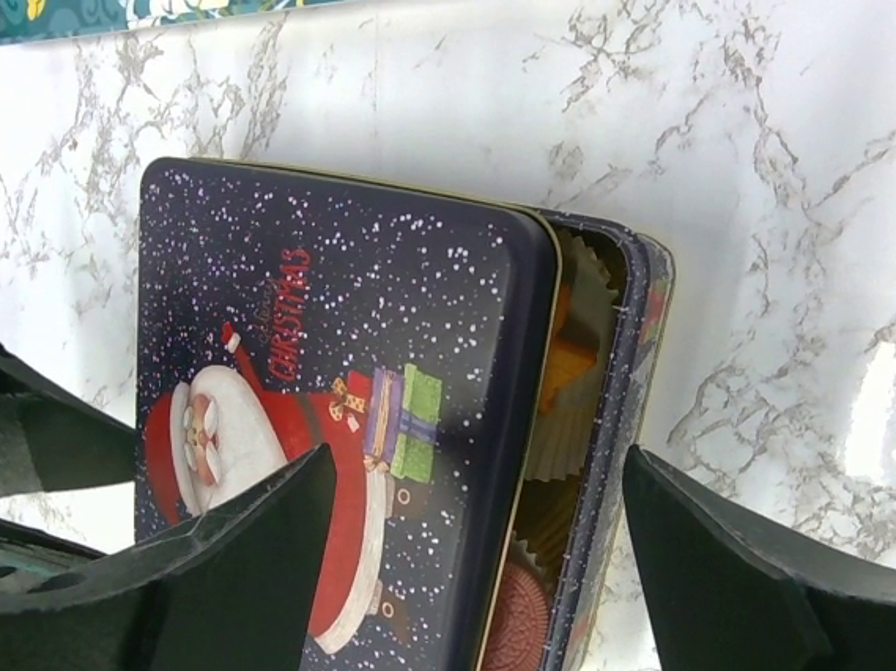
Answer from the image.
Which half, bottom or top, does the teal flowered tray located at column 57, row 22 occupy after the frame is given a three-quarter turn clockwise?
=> Bottom
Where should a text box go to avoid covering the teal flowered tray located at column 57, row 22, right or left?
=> Right
